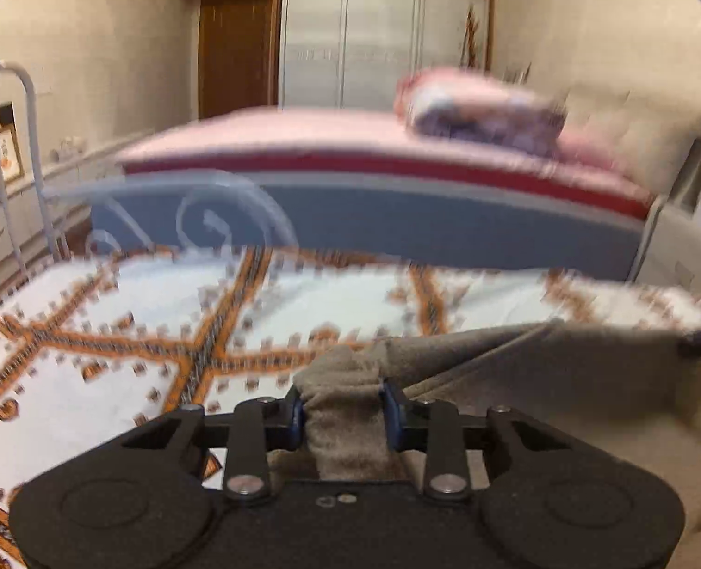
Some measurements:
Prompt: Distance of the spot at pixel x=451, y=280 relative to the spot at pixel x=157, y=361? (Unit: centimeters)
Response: 32.0 centimetres

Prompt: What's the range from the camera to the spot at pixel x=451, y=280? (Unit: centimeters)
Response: 39.1 centimetres

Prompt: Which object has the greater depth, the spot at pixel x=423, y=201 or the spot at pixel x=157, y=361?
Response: the spot at pixel x=423, y=201

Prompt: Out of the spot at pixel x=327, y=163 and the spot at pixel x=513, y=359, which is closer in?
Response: the spot at pixel x=513, y=359

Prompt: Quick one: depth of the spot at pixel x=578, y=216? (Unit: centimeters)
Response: 90.3 centimetres

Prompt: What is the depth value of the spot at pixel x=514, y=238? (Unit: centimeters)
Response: 93.2 centimetres

